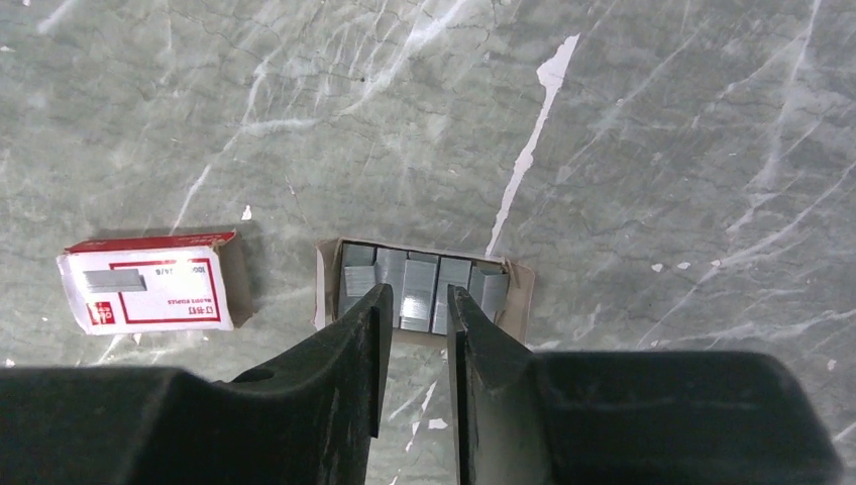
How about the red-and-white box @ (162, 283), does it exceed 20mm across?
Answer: yes
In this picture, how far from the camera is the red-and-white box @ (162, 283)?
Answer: approximately 17.5cm
